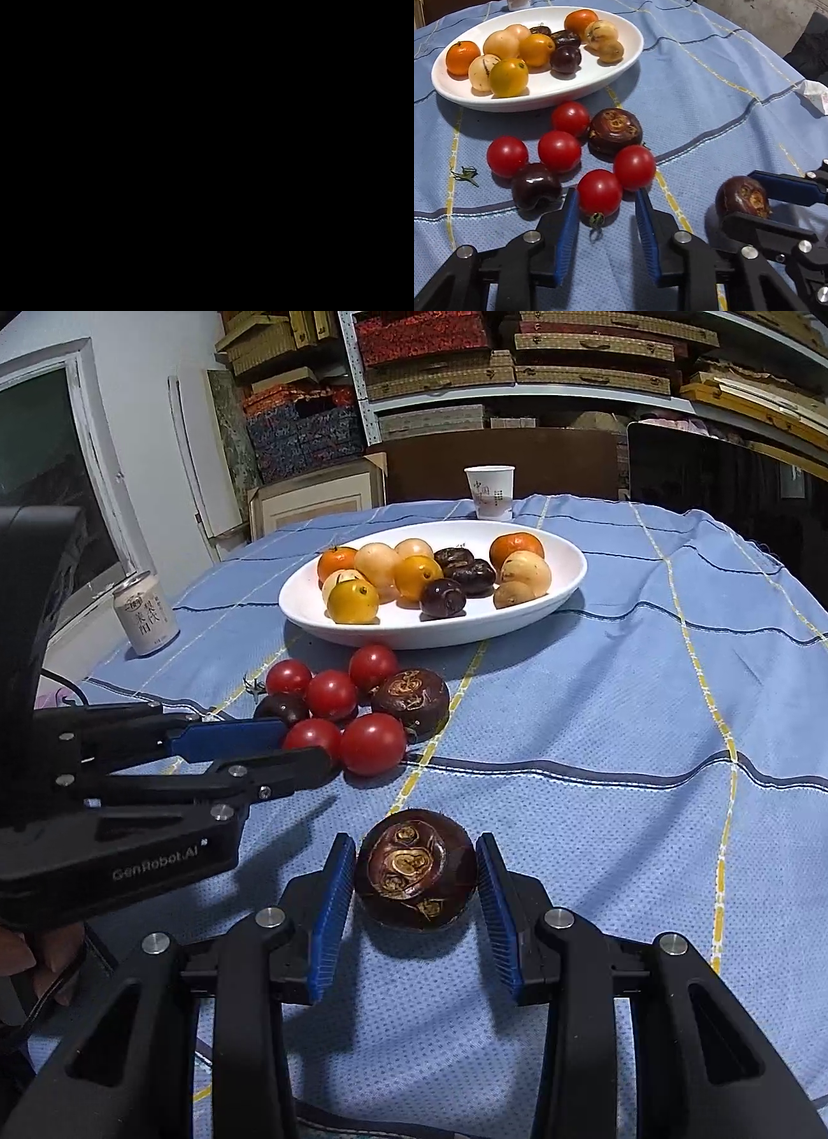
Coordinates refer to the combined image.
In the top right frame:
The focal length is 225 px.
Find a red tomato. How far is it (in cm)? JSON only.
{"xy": [599, 193], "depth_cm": 12.1}
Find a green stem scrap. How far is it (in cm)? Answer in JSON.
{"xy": [465, 174], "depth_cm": 15.2}
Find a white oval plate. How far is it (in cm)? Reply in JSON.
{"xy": [598, 81], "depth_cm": 17.5}
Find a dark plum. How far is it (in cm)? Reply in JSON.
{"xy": [536, 185], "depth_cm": 13.0}
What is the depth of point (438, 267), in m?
0.102
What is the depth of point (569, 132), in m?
0.164
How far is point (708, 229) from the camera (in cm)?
13.4
